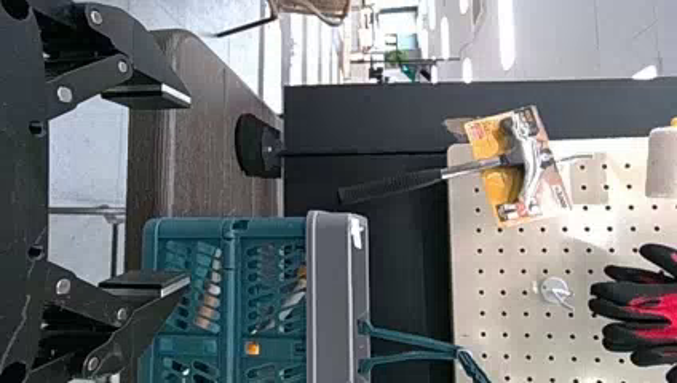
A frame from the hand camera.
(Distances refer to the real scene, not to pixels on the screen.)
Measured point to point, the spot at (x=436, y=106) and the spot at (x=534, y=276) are 29.2 cm apart.
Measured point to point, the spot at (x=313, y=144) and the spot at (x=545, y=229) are 36.4 cm apart.
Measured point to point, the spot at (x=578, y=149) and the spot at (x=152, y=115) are 53.6 cm apart.
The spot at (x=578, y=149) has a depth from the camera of 48.3 cm.
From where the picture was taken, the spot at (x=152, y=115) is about 31.5 cm away.
